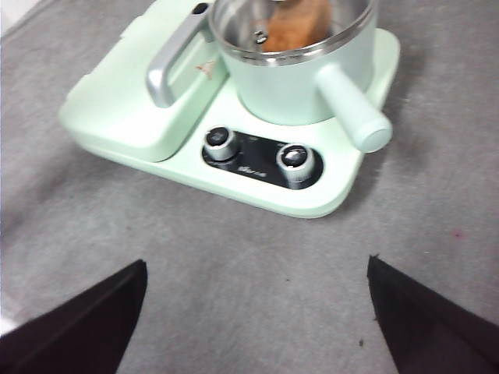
**Question:** Determine the physical width of the knob at x=295, y=157.
**Answer:** 0.034 m.

